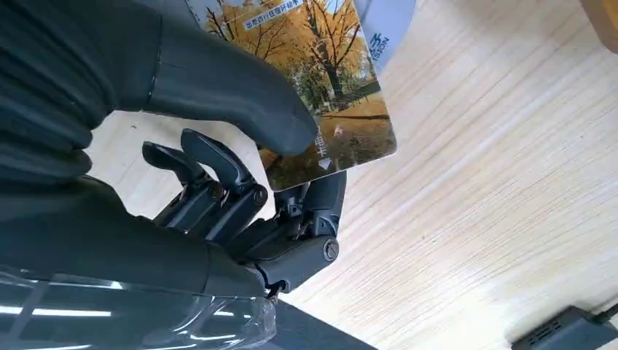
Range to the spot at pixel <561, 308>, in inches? approx. 9.4 in
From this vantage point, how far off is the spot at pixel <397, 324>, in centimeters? approx. 25.4 cm
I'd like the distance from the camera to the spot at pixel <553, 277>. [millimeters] approx. 217 mm
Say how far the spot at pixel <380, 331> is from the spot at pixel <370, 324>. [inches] approx. 0.5 in
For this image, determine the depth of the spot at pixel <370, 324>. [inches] approx. 10.0 in
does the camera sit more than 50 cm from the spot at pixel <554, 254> no
